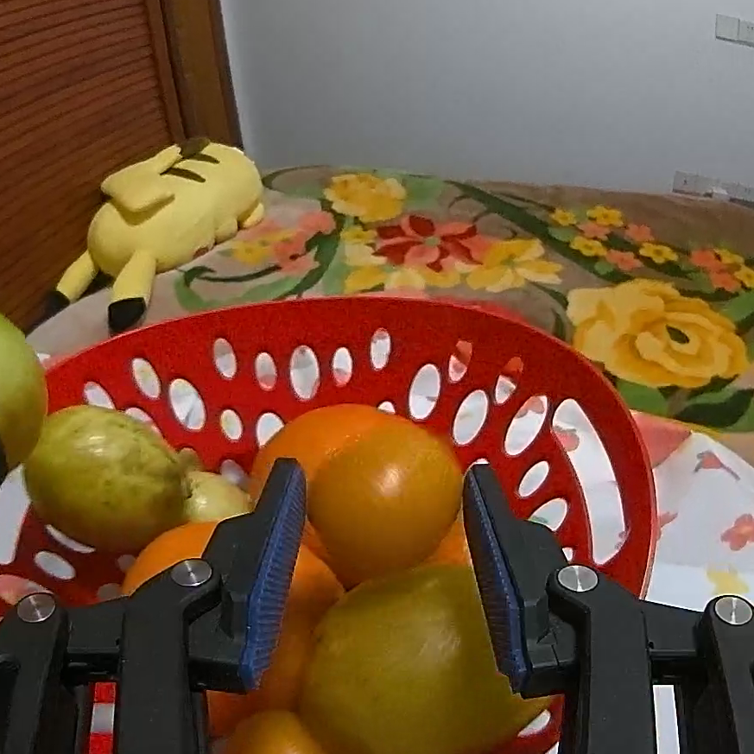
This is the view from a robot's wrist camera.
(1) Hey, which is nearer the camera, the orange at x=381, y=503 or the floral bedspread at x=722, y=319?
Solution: the orange
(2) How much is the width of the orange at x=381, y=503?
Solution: 0.035 meters
